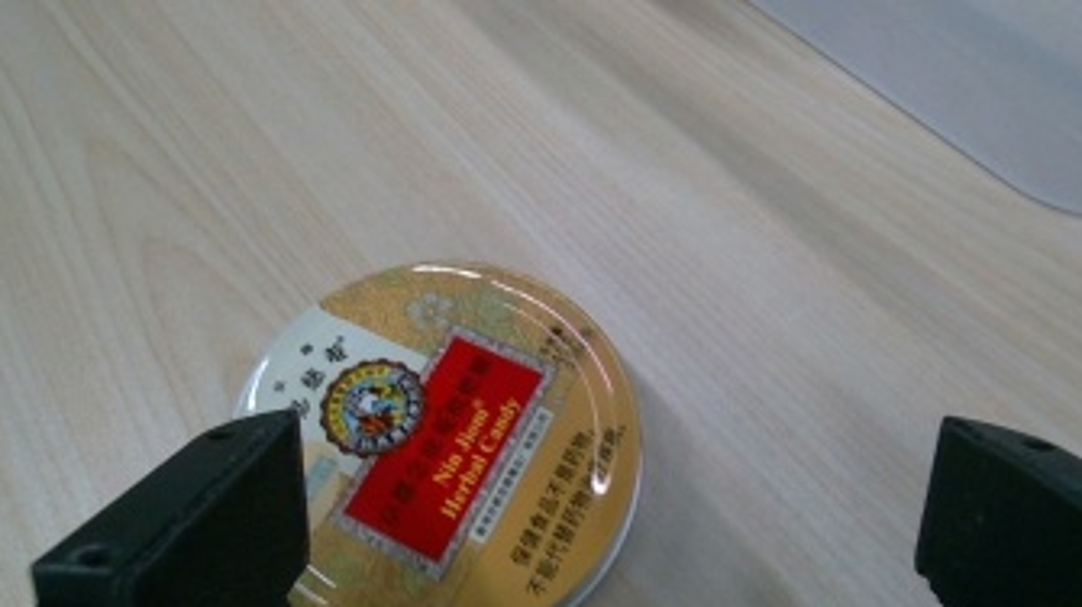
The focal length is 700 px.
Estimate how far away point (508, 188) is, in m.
0.17
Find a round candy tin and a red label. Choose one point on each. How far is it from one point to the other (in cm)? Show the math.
Round candy tin: at (444, 372), depth ≈ 12.3 cm
Red label: at (411, 502), depth ≈ 11.3 cm
Gap across the image ≈ 2.1 cm
Depth gap = 12.3 - 11.3 = 1.0 cm
Straight-line distance = √(gap across the image² + depth gap²) = √(2.1² + 1.0²) = 2.3 cm
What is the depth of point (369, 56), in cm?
19.0
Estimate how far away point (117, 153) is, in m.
0.18
